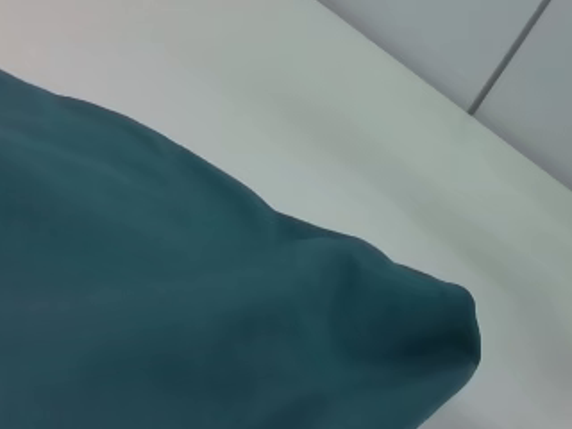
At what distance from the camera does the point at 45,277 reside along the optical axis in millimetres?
310

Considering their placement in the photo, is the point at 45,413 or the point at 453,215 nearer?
the point at 45,413

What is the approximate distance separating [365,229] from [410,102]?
23.8 cm

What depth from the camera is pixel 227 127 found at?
0.585m

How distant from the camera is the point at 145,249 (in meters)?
0.349

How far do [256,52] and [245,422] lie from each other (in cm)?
42.4

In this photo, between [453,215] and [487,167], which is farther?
[487,167]

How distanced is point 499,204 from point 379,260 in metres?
0.322

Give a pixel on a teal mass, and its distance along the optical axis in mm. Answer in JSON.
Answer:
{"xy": [74, 333], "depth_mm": 287}

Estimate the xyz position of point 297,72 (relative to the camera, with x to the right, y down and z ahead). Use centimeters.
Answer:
(0.7, -9.4, 71.3)

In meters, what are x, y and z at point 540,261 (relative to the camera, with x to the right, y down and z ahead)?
(0.156, 0.029, 0.659)

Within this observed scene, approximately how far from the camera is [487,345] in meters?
0.530

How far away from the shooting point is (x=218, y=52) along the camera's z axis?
66.5cm

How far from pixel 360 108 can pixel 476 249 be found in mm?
147

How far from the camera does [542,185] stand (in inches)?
30.97

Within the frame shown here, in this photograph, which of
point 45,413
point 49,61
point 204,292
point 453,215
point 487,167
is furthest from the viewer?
point 487,167

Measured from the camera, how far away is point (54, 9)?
0.593 m

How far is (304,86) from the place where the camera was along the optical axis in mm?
697
